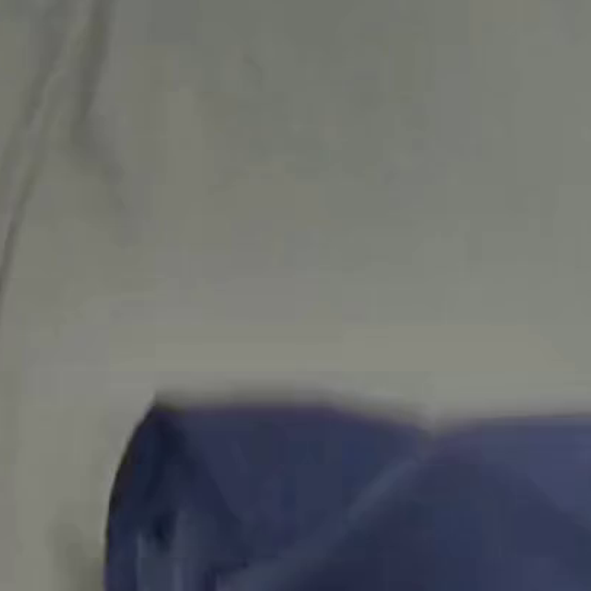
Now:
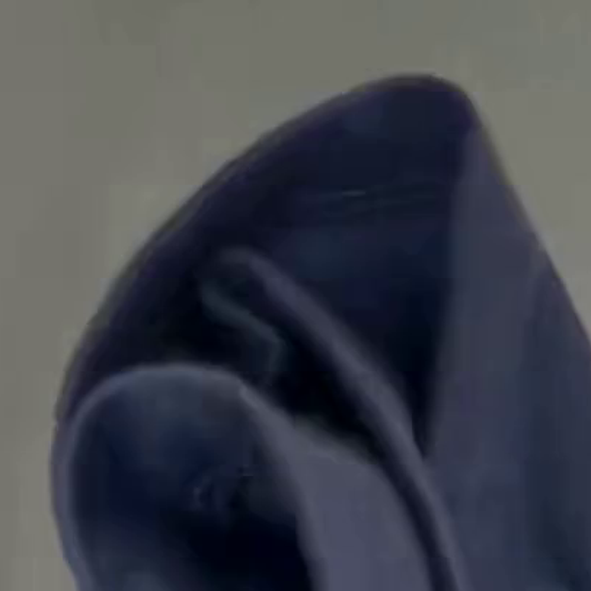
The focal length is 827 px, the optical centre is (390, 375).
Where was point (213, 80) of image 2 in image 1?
[102, 235]
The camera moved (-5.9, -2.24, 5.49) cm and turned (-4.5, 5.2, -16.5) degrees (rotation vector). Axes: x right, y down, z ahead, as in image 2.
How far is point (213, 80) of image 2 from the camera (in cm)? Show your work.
Same point in image 1: (102, 235)
Lens distortion: too large to triangulate
Depth by eye ≈ 21.9 cm
